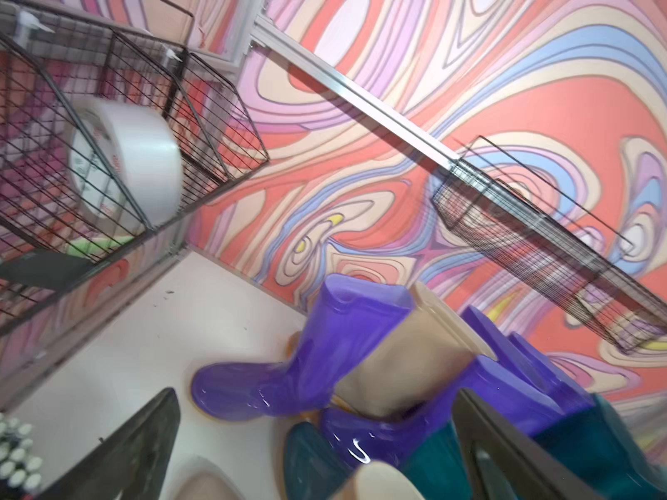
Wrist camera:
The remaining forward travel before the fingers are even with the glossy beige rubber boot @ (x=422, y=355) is 27.2 centimetres.
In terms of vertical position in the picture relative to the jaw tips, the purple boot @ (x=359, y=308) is further up.
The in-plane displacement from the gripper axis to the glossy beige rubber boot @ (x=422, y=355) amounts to 17.9 centimetres right and 27.0 centimetres down.
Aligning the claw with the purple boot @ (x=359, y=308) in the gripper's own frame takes 5.6 centimetres right and 13.4 centimetres down.
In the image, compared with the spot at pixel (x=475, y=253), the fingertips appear lower.
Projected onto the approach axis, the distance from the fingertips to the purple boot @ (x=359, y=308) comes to 21.6 centimetres.
